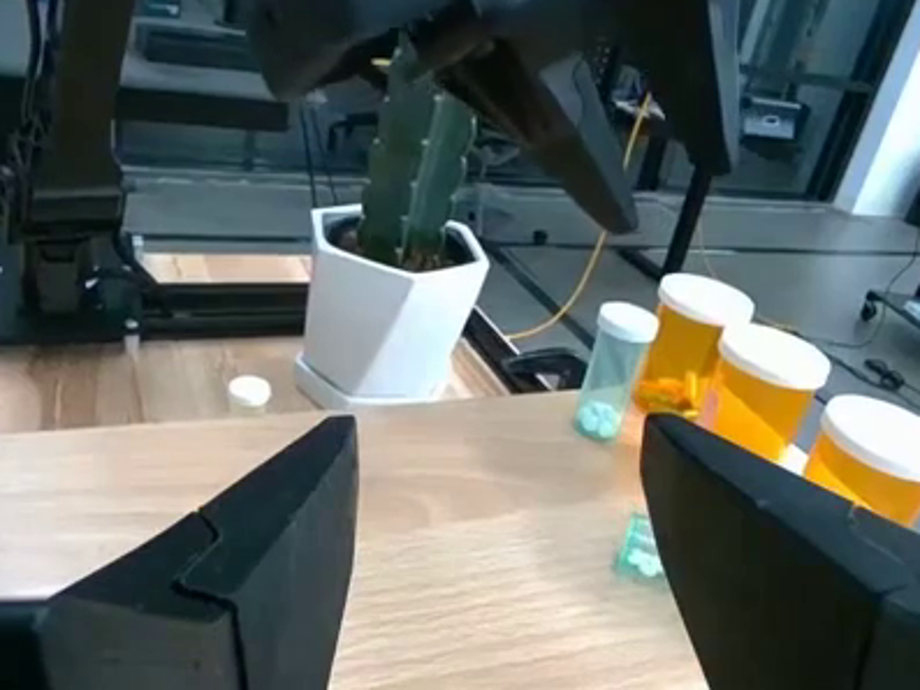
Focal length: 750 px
**Question:** How far would the fingers have to move in a straight line to touch the round white cap near (881, 434)? No need to be exact. Spell it out.
**Answer:** Twenty-two centimetres.

